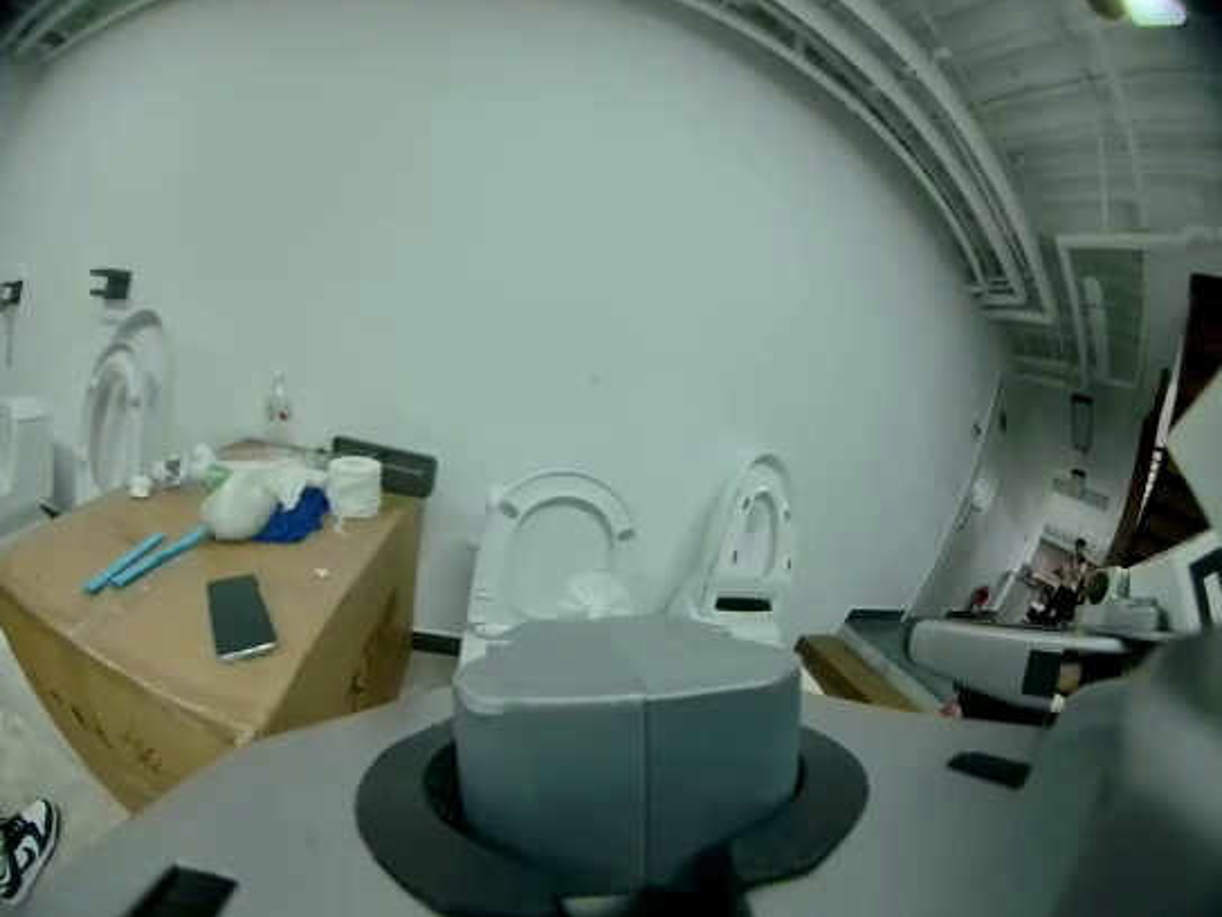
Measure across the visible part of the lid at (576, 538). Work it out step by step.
Actual size ≈ 36.0 cm
Edges: (476, 565), (632, 524)
Size in pixels = √((632 − 476)² + (565 − 524)²) = 161 px
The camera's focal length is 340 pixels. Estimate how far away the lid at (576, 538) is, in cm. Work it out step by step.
Distance = focal length × actual size ÷ size in pixels = 340 × 36.0 ÷ 161 = 76.0 cm
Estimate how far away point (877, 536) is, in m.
1.50
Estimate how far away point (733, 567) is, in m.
1.00
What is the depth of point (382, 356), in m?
0.76
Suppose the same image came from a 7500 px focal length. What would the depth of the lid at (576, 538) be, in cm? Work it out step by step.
Distance = focal length × actual size ÷ size in pixels = 7500 × 36.0 ÷ 161 = 1677.0 cm
